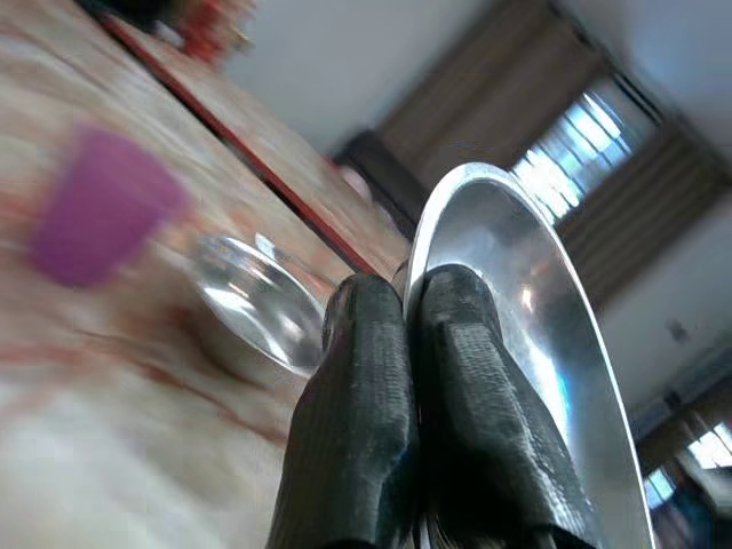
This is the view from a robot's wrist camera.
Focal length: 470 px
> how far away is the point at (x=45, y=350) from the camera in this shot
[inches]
9.6 in
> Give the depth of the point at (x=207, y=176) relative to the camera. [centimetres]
66.3 cm
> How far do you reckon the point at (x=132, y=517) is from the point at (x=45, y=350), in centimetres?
10.3 cm
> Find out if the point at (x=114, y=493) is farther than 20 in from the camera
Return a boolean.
false
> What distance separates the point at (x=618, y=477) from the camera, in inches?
8.2 in
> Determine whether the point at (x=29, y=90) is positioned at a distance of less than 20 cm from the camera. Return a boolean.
false
